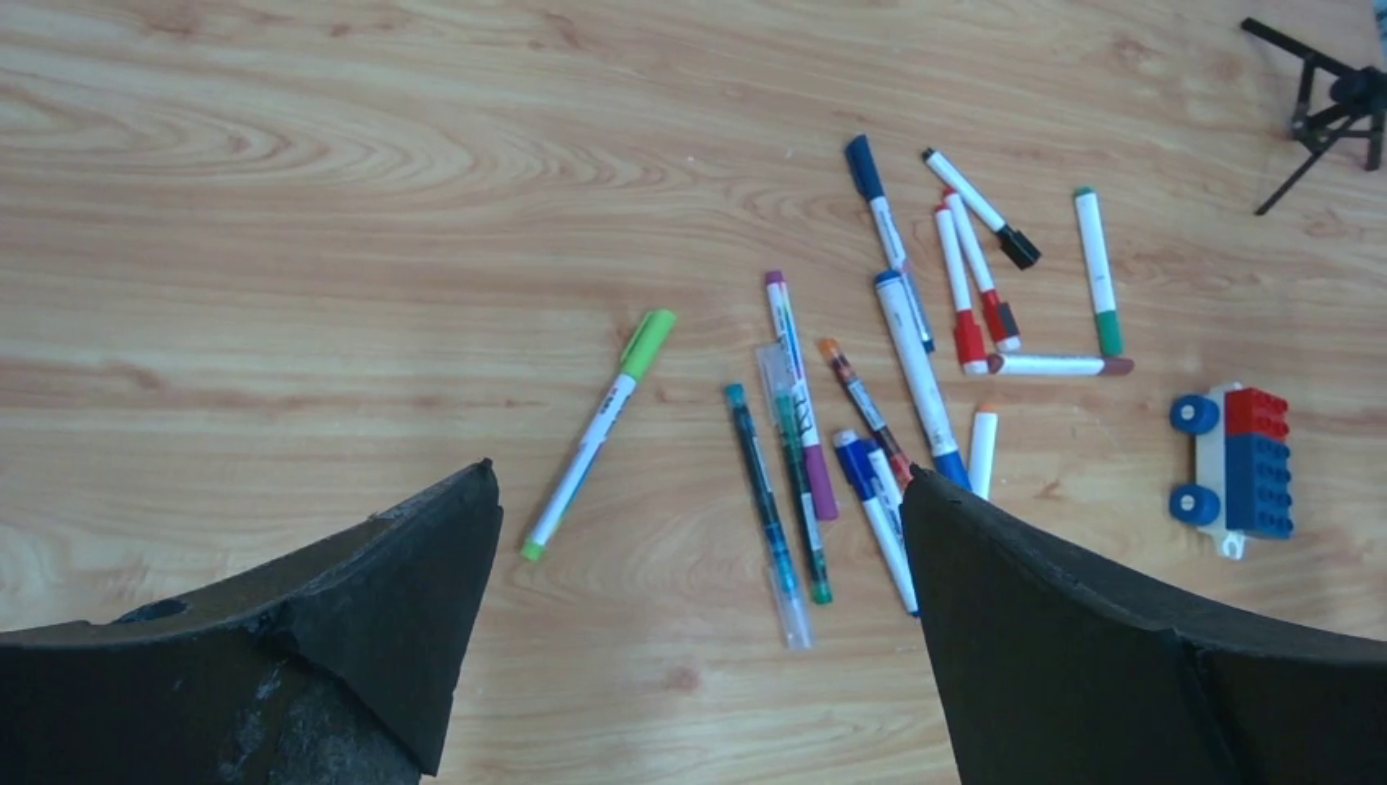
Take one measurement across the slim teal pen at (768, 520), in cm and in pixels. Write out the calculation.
True size: about 14.0 cm
Opposite edges: (734, 385), (802, 648)
Apparent size = sqrt((802 - 734)^2 + (648 - 385)^2) = 272 px
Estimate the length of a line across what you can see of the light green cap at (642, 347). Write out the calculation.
True size: about 3.9 cm
Opposite edges: (627, 373), (665, 310)
Apparent size = sqrt((665 - 627)^2 + (373 - 310)^2) = 74 px
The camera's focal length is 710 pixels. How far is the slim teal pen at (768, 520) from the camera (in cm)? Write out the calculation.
Distance = focal length * true size / apparent size = 710 * 14.0 / 272 = 36.5 cm
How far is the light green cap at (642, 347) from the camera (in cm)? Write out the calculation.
Distance = focal length * true size / apparent size = 710 * 3.9 / 74 = 37.4 cm
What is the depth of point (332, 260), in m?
0.326
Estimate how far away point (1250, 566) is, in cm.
49.7
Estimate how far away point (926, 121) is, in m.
0.470
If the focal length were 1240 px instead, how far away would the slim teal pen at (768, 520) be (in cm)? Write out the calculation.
Distance = focal length * true size / apparent size = 1240 * 14.0 / 272 = 63.8 cm
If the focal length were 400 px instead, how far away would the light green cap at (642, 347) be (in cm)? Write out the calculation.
Distance = focal length * true size / apparent size = 400 * 3.9 / 74 = 21.1 cm
